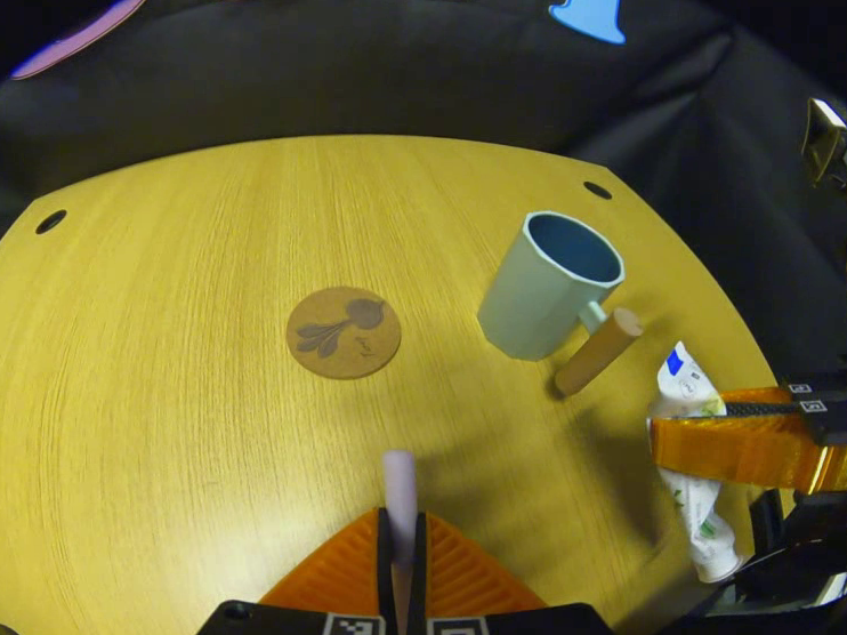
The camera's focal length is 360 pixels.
**What would you say the width of the round cork coaster is? (in centimeters) Round it. Spell it out.**
Eight centimetres

**How far is the round cork coaster from where the picture was taken? (in centimeters) Round it. Spell it out.**
Twenty-six centimetres

**Estimate how far from the lens the cup is. (in centimeters) Round it. Spell it out.**
Twenty-three centimetres

